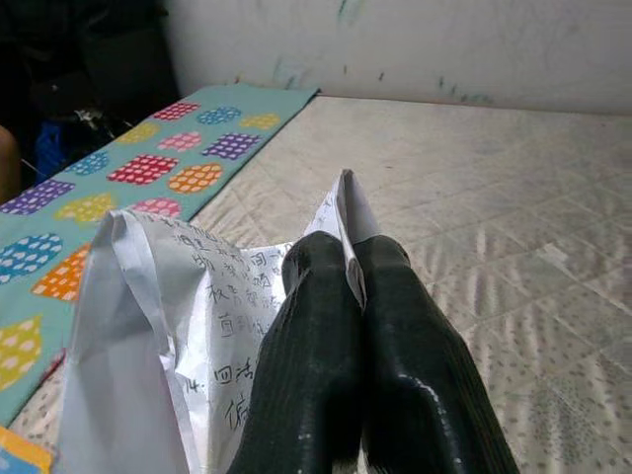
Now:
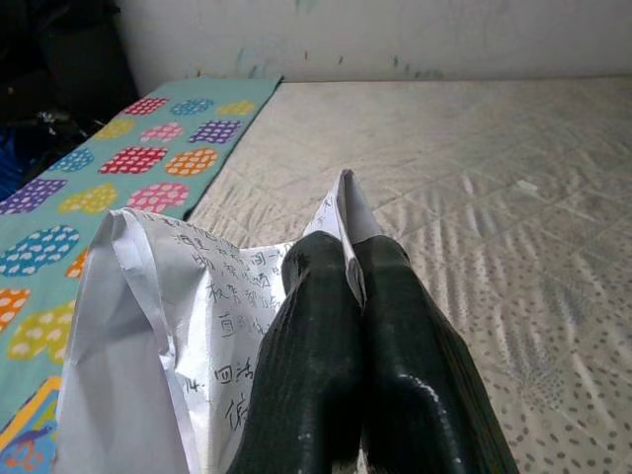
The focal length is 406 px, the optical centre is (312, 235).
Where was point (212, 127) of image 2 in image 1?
[230, 141]
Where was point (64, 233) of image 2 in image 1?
[50, 242]
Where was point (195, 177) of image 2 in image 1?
[193, 194]
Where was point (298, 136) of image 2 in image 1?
[312, 159]
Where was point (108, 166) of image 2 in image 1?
[117, 173]
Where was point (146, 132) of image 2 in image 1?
[165, 140]
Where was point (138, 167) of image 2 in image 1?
[144, 177]
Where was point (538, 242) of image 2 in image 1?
[547, 332]
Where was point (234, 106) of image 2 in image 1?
[259, 118]
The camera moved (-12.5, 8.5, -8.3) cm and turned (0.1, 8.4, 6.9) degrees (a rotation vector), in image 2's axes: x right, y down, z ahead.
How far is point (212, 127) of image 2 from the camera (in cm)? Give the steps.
Match in image 1: (230, 141)
Lens distortion: small
With the camera's turn undone = (230, 141) rotated by (-0.1, -8.4, -6.9) degrees = (154, 152)
Parallax in x = 154 − 212 = -58 px
Pixels from centre = 154 − 312 = -158 px
Depth = (focal length × move right − pixels from centre × move ahead) / parallax = (406 × (-12.5) − (-158) × (-8.3)) / (-58) = (-5075 − 1311.4) / (-58) = -6386.4 / (-58) = 110.1 cm
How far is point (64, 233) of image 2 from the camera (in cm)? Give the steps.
Match in image 1: (50, 242)
Lens distortion: small
With the camera's turn undone = (50, 242) rotated by (-0.1, -8.4, -6.9) degrees = (-40, 283)
Parallax in x = -40 − 64 = -104 px
Pixels from centre = -40 − 312 = -352 px
Depth = (focal length × move right − pixels from centre × move ahead) / parallax = (406 × (-12.5) − (-352) × (-8.3)) / (-104) = (-5075 − 2921.6) / (-104) = -7996.6 / (-104) = 76.9 cm
